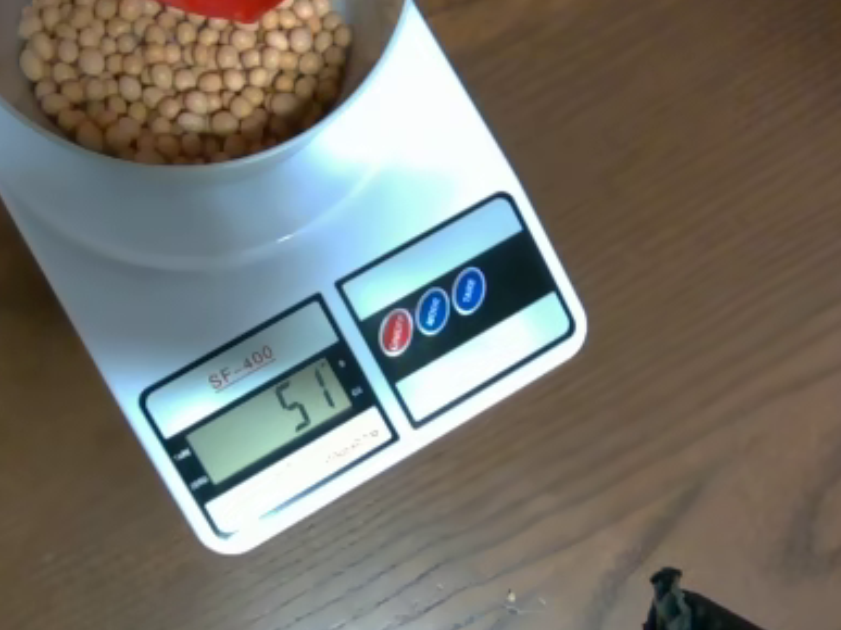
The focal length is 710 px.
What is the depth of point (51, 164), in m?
0.191
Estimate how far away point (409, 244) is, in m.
0.234
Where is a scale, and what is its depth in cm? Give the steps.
Location: (314, 290)
Edge pixels: (55, 291), (448, 66)
Size in the image = √((448 - 55)² + (291 - 66)²) = 453 px
Real size ≈ 15.0 cm
Distance from the camera = focal length × real size / size in the image = 710 × 15.0 / 453 = 23.5 cm
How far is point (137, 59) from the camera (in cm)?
19.8
